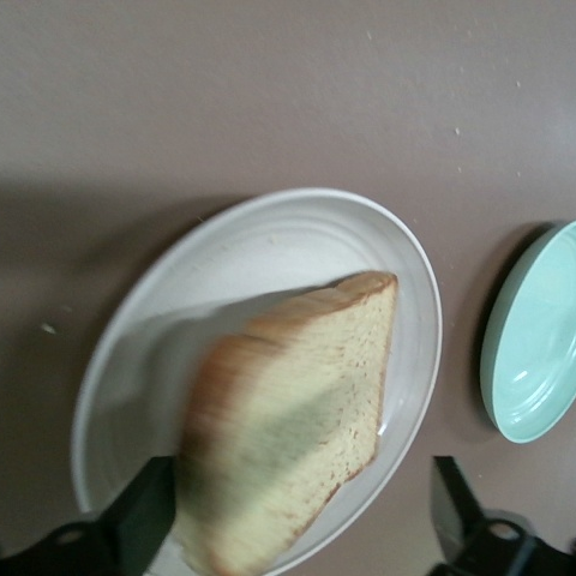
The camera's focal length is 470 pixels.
forward gap from the jaw tips along the approach axis to the bread @ (306, 384) (inches) = 1.1
jaw tips to the plate @ (246, 240) forward along the gripper's axis (inches) = 1.9
lateral gap from the fingertips to the plate @ (246, 240) (inches; positive means right) = -1.1
